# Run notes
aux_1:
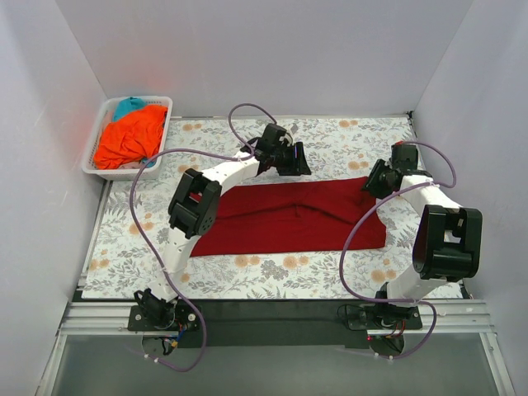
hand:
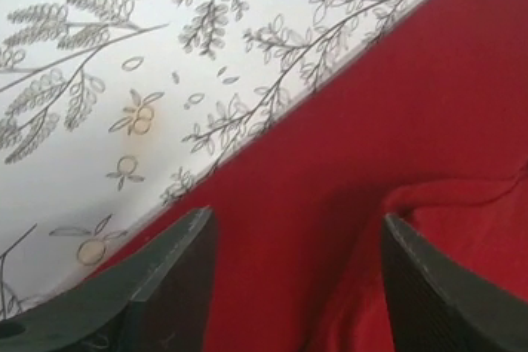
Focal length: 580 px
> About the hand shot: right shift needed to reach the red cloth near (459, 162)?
Yes
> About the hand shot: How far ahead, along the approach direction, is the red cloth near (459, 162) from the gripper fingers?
7.4 cm
